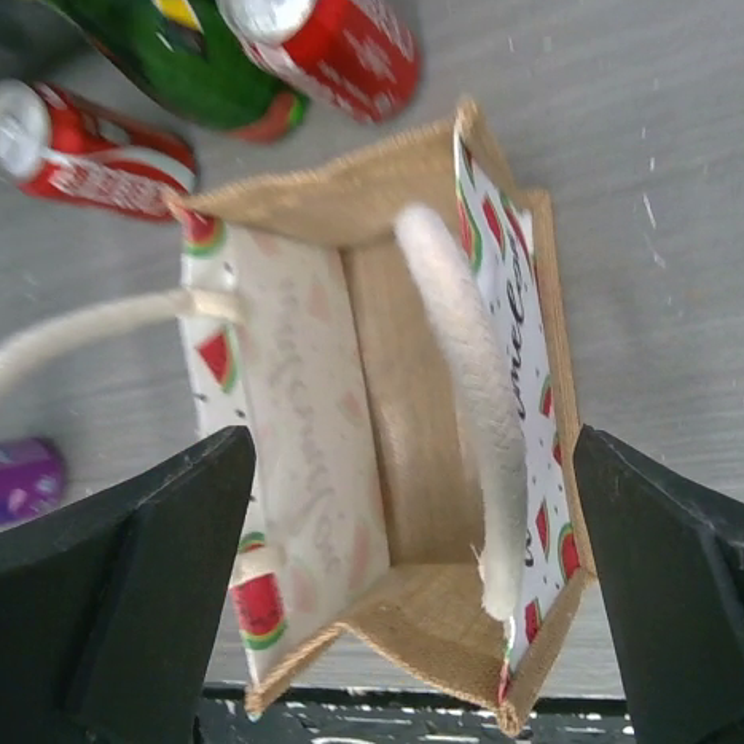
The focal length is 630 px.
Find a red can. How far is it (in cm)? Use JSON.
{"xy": [50, 142], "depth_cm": 33.8}
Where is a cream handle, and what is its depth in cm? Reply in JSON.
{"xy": [438, 266], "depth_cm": 11.9}
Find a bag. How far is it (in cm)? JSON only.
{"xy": [372, 357], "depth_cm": 39.5}
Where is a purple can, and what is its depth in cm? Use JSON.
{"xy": [13, 480], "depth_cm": 46.2}
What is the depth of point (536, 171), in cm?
35.3
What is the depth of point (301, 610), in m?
0.289
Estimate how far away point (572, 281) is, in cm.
34.8
